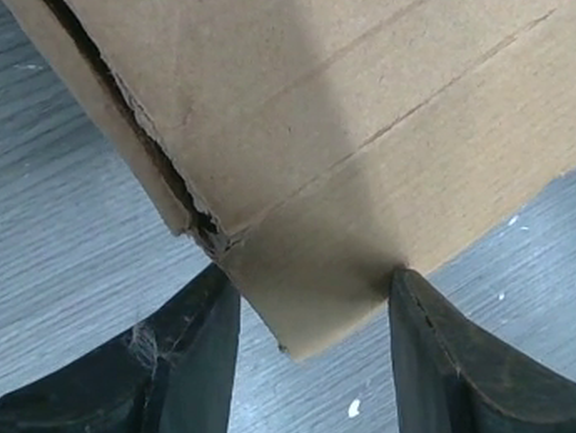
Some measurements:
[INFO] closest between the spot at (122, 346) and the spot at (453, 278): the spot at (122, 346)
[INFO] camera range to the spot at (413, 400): 10.8 centimetres
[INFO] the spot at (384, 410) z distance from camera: 28.0 centimetres
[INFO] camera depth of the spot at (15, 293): 18.2 centimetres
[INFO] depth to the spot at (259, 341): 23.0 centimetres
